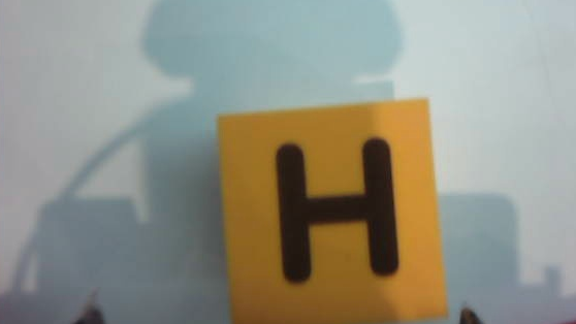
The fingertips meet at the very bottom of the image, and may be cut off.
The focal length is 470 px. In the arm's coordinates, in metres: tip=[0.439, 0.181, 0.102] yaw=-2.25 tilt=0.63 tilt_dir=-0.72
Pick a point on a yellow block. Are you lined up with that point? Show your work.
Yellow block: at (308, 271)
Where the gripper would land if lowered straight down: (282, 306)
Error right in the image ≈ 0.006 m
Error up in the image ≈ 0.007 m
Image right, in the arm's axes = (cos(yaw), sin(yaw)) = (cos(-2.25), sin(-2.25)) = (-0.628, -0.778)
Image up, in the arm's axes = (-sin(yaw), cos(yaw)) = (0.778, -0.628)
Move = error right × image right + error up × image up = 0.006 × (-0.628, -0.778) + 0.007 × (0.778, -0.628) = (0.002, -0.009) m
Goal = tip + move = (0.439, 0.181) + (0.002, -0.009) = (0.441, 0.172) m
Length of the move = √(0.002² + (-0.009)²) = 0.009 m
Lined up (within 0.02 m)? 0.009 < 0.02, so yes
